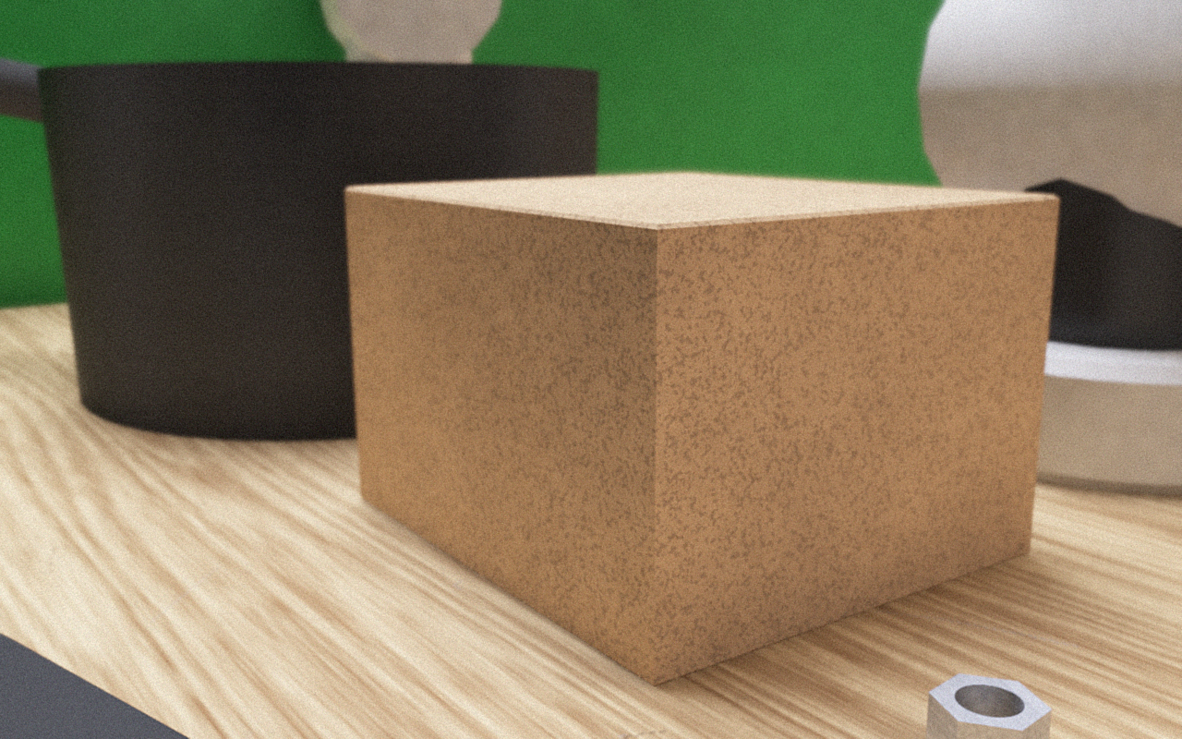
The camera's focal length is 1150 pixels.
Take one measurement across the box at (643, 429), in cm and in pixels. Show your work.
True span ~ 16.6 cm
Endpoints: (357, 442), (1041, 413)
Span in the image = sqrt((1041 - 357)**2 + (442 - 413)**2) = 685 px
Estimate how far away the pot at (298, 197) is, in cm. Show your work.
True span ~ 11.5 cm
Endpoints: (297, 441), (299, 61)
Span in the image = sqrt((299 - 297)**2 + (441 - 61)**2) = 380 px
Depth = focal length * true span / span in the image = 1150 * 11.5 / 380 = 34.8 cm
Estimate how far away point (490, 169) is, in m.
0.363
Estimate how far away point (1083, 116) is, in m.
0.304
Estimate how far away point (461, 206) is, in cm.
23.9
